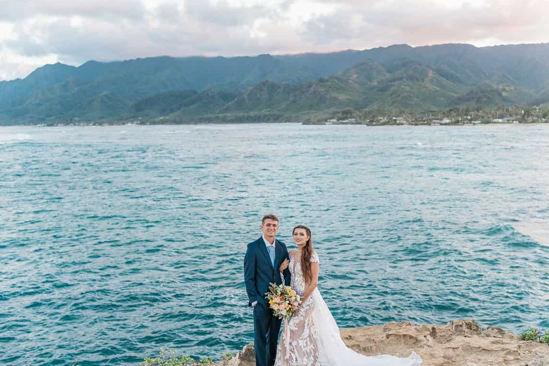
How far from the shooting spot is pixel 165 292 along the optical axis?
2038cm

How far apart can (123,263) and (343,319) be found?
13.7m

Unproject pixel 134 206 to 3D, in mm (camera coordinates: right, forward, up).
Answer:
(-13067, 41952, -2165)

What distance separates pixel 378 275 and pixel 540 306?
678cm

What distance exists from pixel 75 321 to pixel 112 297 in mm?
2341

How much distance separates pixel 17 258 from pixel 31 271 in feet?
11.4

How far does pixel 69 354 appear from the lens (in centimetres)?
1536

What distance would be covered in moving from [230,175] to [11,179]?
1218 inches

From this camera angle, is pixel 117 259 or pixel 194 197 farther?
pixel 194 197

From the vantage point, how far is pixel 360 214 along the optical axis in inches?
1391

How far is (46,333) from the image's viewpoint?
17.1 metres

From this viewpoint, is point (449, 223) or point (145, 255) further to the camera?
point (449, 223)

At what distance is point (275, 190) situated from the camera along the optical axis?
4915cm

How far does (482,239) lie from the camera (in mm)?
26962

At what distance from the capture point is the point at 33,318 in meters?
18.4

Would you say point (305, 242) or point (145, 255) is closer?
point (305, 242)

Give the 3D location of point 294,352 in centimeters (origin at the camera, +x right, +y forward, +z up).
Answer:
(43, 974, -368)

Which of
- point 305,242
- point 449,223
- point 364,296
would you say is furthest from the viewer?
point 449,223

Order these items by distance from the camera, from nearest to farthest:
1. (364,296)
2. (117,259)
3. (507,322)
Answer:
(507,322), (364,296), (117,259)

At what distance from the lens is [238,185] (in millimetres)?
53041

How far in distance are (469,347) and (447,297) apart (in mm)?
7211

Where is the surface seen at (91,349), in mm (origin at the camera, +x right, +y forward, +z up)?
(-6351, 15733, -5753)

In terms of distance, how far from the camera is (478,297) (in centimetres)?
1837
